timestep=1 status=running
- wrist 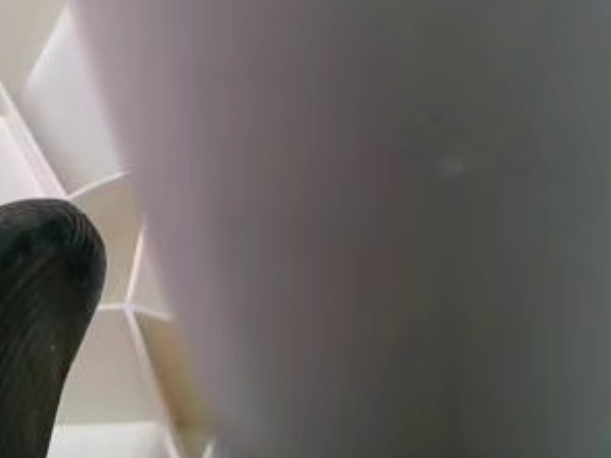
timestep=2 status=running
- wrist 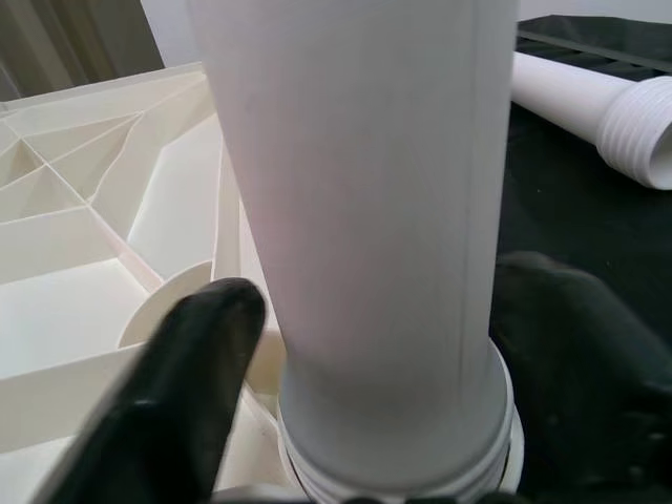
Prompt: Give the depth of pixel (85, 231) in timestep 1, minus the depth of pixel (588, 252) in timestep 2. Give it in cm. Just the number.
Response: -11.6

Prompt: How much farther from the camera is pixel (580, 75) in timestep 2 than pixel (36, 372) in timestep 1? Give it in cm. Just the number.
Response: 20.9

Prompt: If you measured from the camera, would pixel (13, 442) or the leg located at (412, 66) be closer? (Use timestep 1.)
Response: leg located at (412, 66)

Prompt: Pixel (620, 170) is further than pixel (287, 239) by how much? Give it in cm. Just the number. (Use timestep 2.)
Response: 19.5

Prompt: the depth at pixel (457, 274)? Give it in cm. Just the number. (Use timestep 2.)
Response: 6.0

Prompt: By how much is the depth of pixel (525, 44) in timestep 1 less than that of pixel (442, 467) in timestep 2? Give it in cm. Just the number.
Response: 2.0

